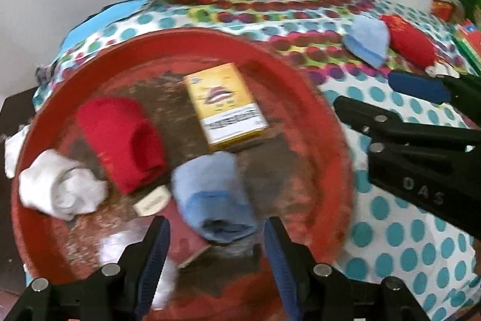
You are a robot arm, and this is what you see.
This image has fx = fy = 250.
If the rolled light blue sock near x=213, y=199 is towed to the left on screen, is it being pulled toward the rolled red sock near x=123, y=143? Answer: Yes.
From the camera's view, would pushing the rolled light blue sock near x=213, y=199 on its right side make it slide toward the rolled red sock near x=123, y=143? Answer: Yes.
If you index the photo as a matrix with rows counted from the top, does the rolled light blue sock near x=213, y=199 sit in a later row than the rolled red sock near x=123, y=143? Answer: Yes.
